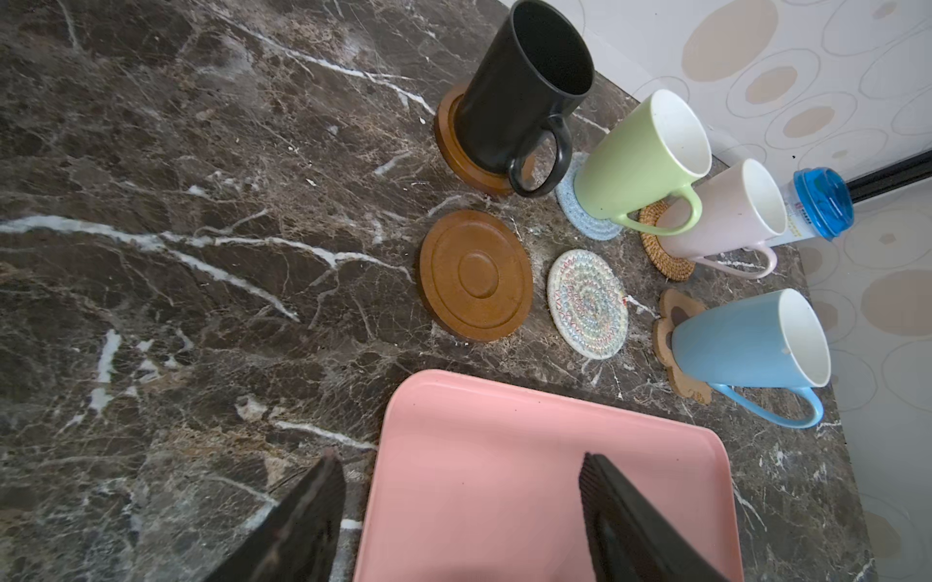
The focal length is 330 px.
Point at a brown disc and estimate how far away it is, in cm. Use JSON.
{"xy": [474, 265], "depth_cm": 28.0}
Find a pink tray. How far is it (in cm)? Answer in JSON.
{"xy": [474, 512], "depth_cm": 23.3}
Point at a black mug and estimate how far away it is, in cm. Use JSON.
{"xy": [532, 81], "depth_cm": 23.1}
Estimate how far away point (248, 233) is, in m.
0.217
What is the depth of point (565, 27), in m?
0.262
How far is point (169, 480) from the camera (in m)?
0.172
